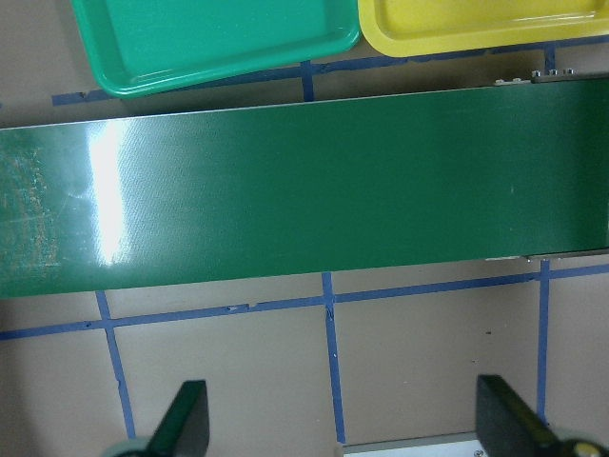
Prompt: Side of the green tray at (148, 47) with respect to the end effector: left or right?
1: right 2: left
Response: 2

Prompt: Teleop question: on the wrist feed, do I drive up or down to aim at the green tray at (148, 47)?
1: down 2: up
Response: 2

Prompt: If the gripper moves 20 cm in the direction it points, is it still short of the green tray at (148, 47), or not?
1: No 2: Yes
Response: 2

